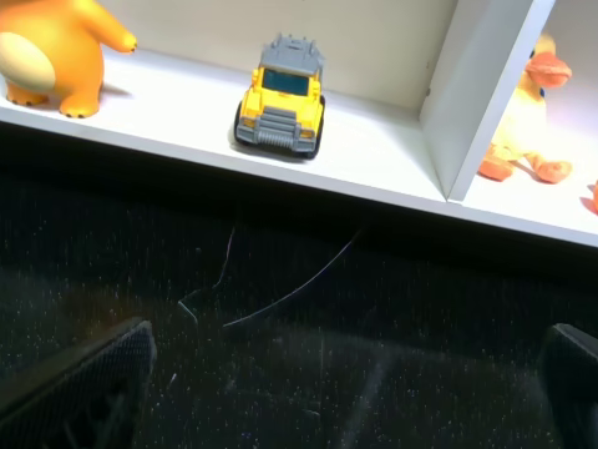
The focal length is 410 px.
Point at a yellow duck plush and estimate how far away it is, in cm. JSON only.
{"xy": [518, 141], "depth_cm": 35.1}
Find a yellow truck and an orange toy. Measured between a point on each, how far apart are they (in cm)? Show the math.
Yellow truck: pixel (283, 105), depth ~ 27.4 cm
Orange toy: pixel (47, 33), depth ~ 25.0 cm
Difference across the image ~ 15.0 cm
Depth difference = 27.4 - 25.0 = 2.4 cm
Straight-line distance = sqrt(difference across the image**2 + depth difference**2) = sqrt(15.0**2 + 2.4**2) = 15.2 cm
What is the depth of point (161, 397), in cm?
23.0
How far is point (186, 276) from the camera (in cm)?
31.0
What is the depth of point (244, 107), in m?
0.276
